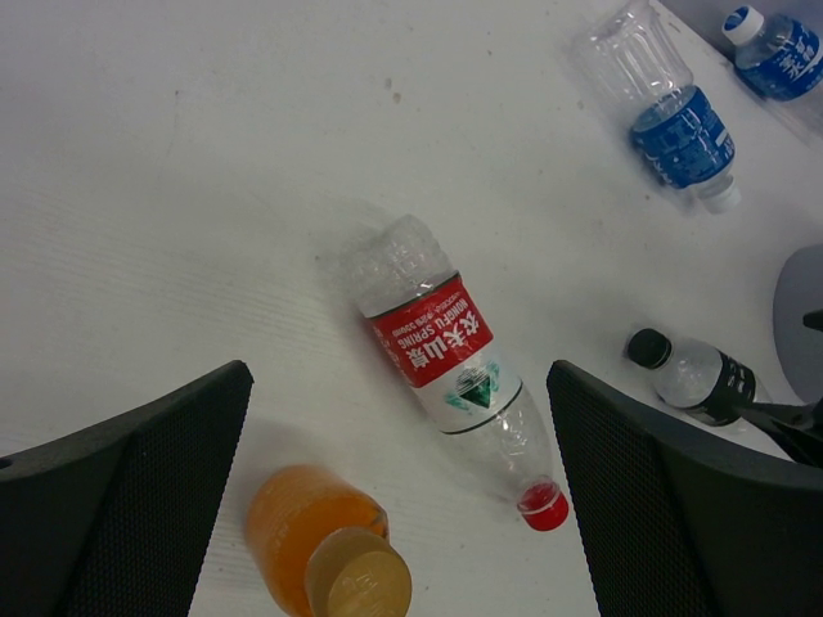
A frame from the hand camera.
[request] If the blue-labelled bottle at pixel [670, 121] were knocked straight sideways toward the closer of the photo's left and right edges, which edge would it head for, left or right?
[reply] Right
[request] Would denying that the blue-labelled bottle at pixel [670, 121] is to the left of the red cap at pixel [543, 507] be a mistake?
[reply] No
[request] Picture a shutter sliding up over the image from the bottom. Which gets covered first: the blue-labelled bottle at pixel [670, 121] or the red cap at pixel [543, 507]?
[reply] The red cap
